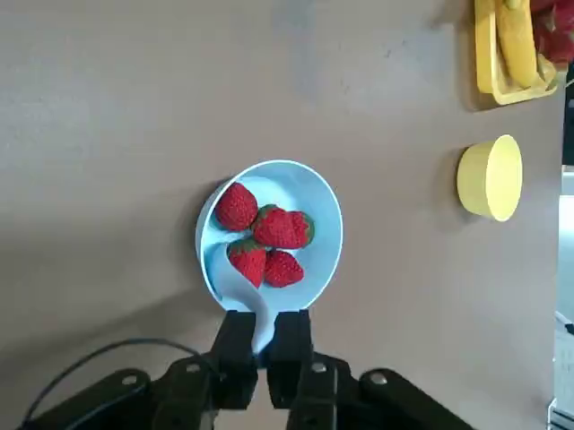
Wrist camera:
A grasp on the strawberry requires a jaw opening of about 2.8 centimetres.
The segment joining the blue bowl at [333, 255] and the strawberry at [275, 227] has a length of 6.0 centimetres.
